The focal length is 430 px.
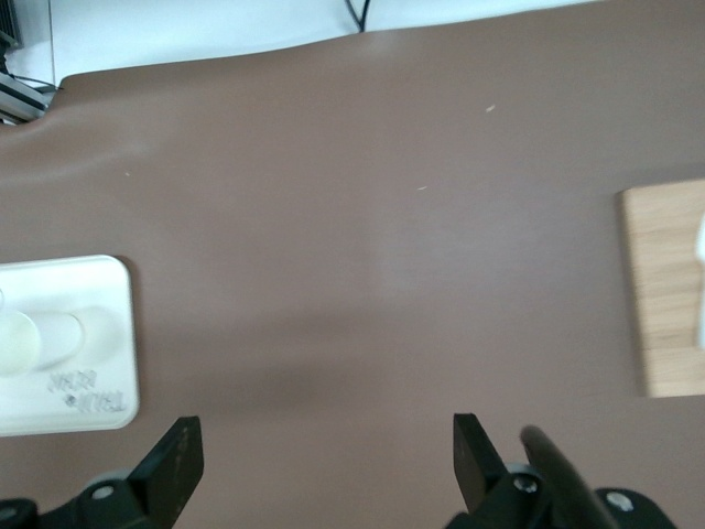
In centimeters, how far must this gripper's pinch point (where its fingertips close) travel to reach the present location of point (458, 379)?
37.5

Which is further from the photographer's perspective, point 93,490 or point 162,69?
point 162,69

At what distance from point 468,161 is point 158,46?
1.430 feet

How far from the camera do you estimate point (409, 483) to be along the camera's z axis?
1.666 ft

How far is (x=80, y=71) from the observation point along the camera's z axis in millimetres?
573

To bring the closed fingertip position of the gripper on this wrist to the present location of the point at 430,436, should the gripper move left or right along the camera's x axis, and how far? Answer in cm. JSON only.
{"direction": "right", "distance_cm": 10.0}

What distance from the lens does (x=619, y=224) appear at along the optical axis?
0.495 m

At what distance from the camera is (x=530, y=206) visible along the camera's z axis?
0.505 meters

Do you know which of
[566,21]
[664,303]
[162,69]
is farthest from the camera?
[162,69]

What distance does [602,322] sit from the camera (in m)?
0.493

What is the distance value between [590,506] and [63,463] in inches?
25.99

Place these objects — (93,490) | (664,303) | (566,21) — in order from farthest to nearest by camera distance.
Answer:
(566,21) → (664,303) → (93,490)

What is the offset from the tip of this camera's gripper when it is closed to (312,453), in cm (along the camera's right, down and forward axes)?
(-4.2, 16.9, 35.6)

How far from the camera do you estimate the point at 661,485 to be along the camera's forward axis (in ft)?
1.580

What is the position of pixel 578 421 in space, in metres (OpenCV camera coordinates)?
(0.260, 0.181, 0.492)

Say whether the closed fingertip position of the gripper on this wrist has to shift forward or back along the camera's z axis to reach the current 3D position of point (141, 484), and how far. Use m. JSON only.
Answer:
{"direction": "back", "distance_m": 0.051}

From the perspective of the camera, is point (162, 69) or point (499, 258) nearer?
point (499, 258)

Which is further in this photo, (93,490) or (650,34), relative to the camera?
(650,34)

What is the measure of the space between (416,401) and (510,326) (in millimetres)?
142

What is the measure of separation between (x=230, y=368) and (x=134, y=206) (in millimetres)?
244

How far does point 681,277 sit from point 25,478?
846mm

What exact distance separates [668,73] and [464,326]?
0.381 meters

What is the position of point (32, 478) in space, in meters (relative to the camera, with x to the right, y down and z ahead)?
(-0.422, 0.278, 0.553)

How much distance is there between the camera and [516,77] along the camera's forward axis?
51.1 centimetres

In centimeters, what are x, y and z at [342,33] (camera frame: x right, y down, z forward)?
(-1.7, -29.7, 54.1)

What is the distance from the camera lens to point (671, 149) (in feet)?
1.614

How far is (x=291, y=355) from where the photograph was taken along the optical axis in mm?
526
